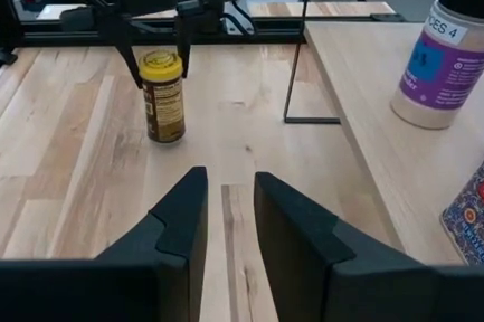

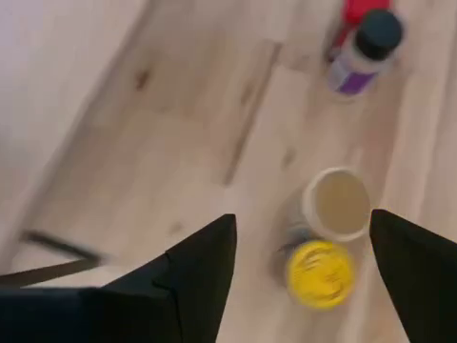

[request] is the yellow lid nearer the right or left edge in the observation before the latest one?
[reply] left
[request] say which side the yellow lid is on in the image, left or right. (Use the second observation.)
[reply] right
